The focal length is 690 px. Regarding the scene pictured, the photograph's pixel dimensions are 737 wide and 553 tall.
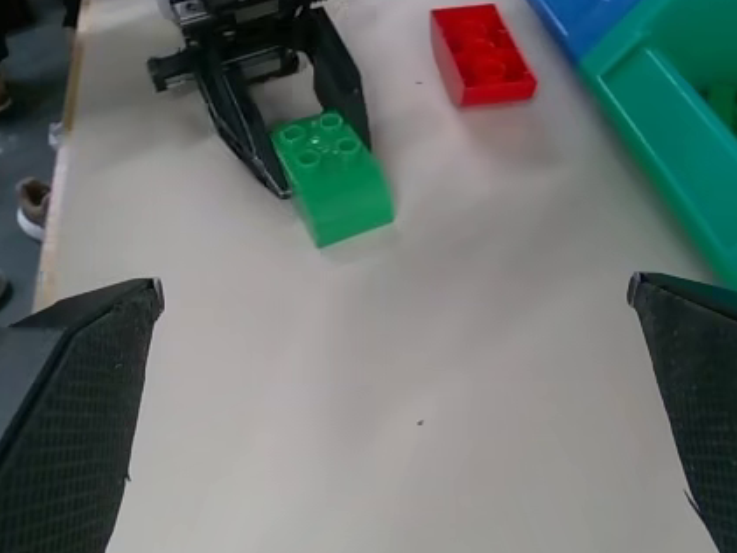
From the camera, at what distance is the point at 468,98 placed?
0.285 metres

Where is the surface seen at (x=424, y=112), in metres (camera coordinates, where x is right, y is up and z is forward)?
(0.025, 0.072, 0.301)

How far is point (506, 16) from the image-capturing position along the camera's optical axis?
0.343m

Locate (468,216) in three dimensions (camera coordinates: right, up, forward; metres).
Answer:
(0.038, 0.023, 0.262)

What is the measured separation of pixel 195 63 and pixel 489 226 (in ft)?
0.445

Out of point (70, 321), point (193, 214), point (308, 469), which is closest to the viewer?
point (70, 321)

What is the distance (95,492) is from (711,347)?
0.241 ft

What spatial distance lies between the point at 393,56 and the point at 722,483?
0.921 feet

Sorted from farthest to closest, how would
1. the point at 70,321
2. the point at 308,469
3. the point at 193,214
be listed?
the point at 193,214
the point at 308,469
the point at 70,321

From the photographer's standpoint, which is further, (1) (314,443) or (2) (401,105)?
(2) (401,105)

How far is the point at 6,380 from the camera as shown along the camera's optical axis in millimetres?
67

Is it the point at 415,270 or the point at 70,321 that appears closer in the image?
the point at 70,321

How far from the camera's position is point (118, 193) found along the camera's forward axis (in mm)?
268

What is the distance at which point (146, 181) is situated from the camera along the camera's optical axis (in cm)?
27.3

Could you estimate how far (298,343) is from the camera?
0.229 metres

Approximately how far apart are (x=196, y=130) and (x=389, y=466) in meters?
0.168

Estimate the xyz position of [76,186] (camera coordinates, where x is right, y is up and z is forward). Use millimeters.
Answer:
(-116, 36, 271)

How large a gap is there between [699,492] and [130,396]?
0.072 metres

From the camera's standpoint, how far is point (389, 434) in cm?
20.8

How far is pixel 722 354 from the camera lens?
0.263 feet

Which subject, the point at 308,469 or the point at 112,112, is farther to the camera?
the point at 112,112

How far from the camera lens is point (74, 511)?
7.3 cm
